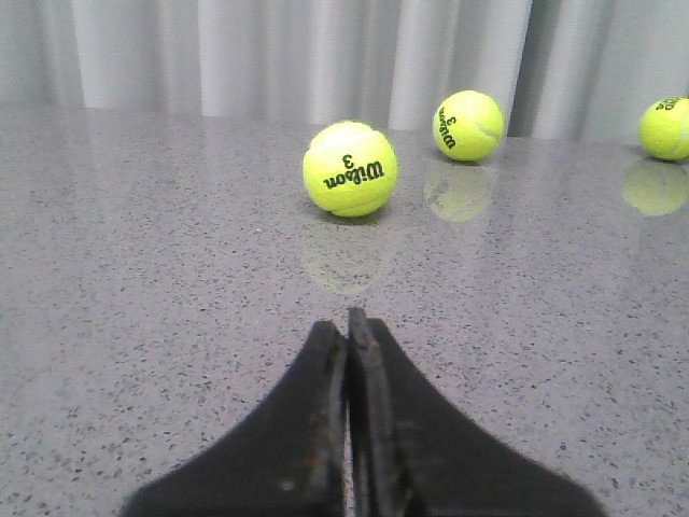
From the camera's point of view, is the surface at (173, 414) or the surface at (168, 187) farther away? Use a full sentence.
Out of the surface at (168, 187) and the surface at (173, 414), the one further from the camera is the surface at (168, 187).

Estimate the camera's range to the surface at (545, 28). Use cm. Use a full sentence.
Measured from the camera, the surface at (545, 28) is 61.5 centimeters away.

Could you tell me how far apart the surface at (362, 448) and the surface at (450, 247) really are? Use cm. Use a full sentence.
The surface at (362, 448) and the surface at (450, 247) are 26.9 centimeters apart.

Assess if the surface at (362, 448) is at a larger distance from the camera than the surface at (95, 179). Return a boolean.
false

farther from camera: the surface at (24, 433) or the surface at (450, 247)? Use a full sentence.
In terms of distance to the camera, between the surface at (24, 433) and the surface at (450, 247) the larger belongs to the surface at (450, 247).

In three-dimensional space, how far apart are the surface at (24, 433) and the surface at (168, 187)? Use cm. Use a full sentence.
The distance from the surface at (24, 433) to the surface at (168, 187) is 26.3 centimeters.

